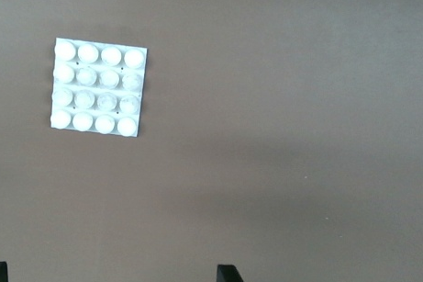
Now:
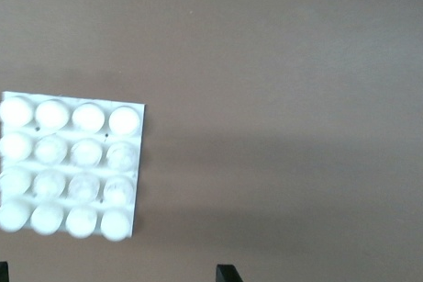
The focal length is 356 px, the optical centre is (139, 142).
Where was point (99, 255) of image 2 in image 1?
[115, 150]
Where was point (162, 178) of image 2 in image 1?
[158, 98]
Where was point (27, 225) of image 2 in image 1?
[70, 126]
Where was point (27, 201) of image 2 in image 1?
[70, 110]
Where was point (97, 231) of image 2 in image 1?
[115, 131]
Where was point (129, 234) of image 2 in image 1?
[135, 134]
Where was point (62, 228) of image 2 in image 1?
[92, 128]
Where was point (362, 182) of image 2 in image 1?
[290, 104]
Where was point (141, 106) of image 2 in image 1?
[145, 49]
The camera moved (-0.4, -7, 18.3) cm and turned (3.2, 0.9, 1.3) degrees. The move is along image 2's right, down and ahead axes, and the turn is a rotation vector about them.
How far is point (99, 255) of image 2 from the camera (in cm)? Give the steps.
Same point in image 1: (115, 150)
Lens distortion: small
Corrected for the turn = (115, 150) rotated by (-3.2, -0.9, -1.3) degrees = (110, 171)
Parallax in y = 171 − 255 = -84 px
Pixels from centre = 171 − 142 = 29 px
Depth = (focal length × move down − pixels from centre × move ahead) / parallax = (356 × (-7) − 29 × 18.3) / (-84) = (-2492 − 530.7) / (-84) = -3022.7 / (-84) = 36.0 cm
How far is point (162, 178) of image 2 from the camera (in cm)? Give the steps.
Same point in image 1: (158, 98)
Lens distortion: small
Corrected for the turn = (158, 98) rotated by (-3.2, -0.9, -1.3) degrees = (152, 118)
Parallax in y = 118 − 178 = -60 px
Pixels from centre = 118 − 142 = -24 px
Depth = (focal length × move down − pixels from centre × move ahead) / parallax = (356 × (-7) − (-24) × 18.3) / (-60) = (-2492 − (-439.2)) / (-60) = -2052.8 / (-60) = 34.2 cm
